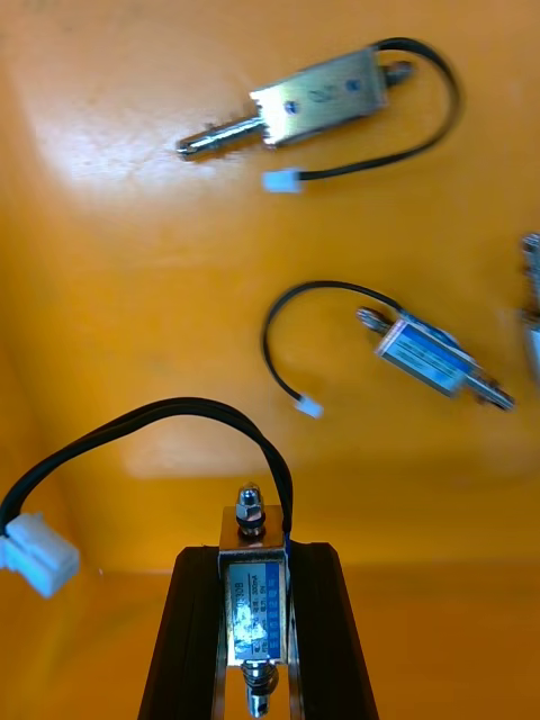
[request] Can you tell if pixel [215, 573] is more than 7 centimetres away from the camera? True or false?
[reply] true
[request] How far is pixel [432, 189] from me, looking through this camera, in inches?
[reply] 5.0
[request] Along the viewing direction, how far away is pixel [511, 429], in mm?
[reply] 154
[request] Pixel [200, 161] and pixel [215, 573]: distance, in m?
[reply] 0.107
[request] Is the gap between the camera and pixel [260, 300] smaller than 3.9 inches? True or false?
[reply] false
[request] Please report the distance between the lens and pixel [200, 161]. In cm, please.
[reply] 12.7
